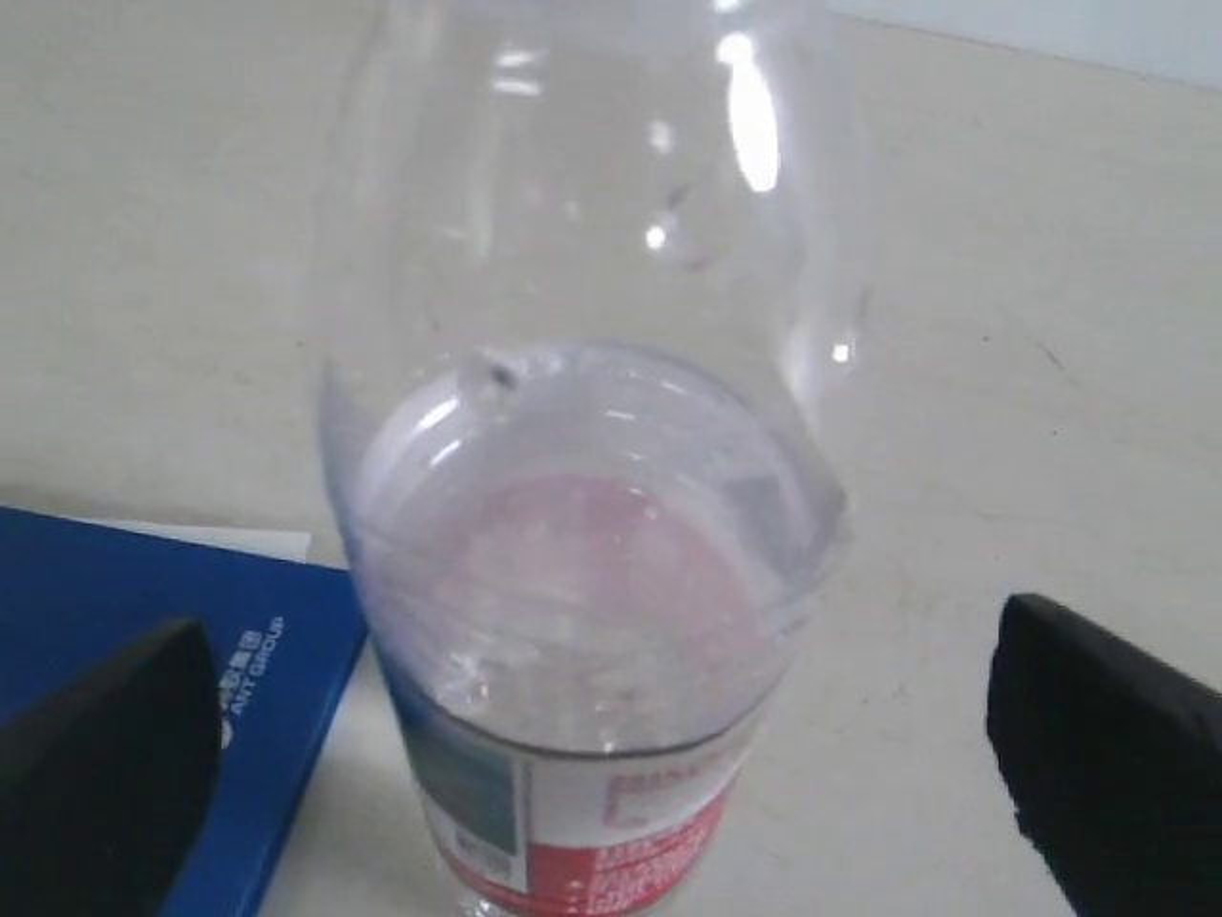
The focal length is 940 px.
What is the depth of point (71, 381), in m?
0.30
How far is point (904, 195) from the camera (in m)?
0.40
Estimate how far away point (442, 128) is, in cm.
40.6
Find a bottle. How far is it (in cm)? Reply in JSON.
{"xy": [587, 287], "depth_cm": 34.8}
